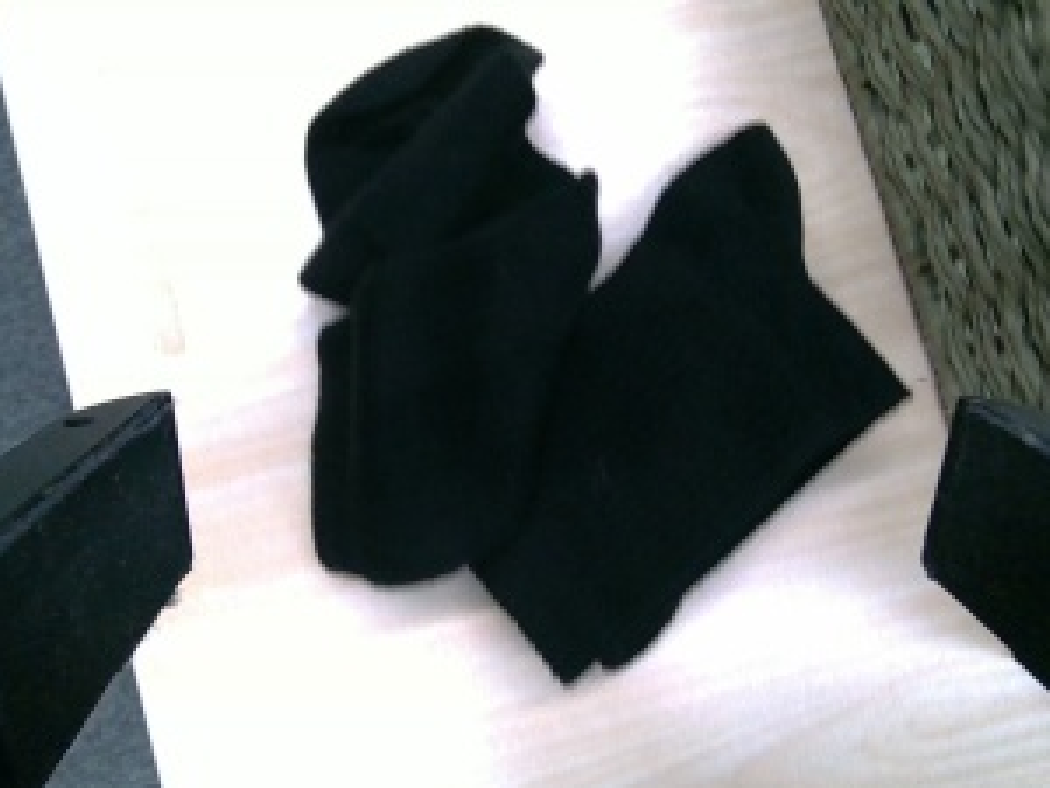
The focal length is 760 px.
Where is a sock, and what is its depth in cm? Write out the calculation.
Location: (722, 379)
Endpoints: (485, 584), (804, 274)
Span in the image = √((804 - 485)² + (584 - 274)²) = 445 px
Physical span ≈ 11.8 cm
Distance = focal length × physical span / span in the image = 760 × 11.8 / 445 = 20.2 cm
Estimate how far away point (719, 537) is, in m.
0.202
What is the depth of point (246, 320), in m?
0.225
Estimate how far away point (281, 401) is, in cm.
22.3
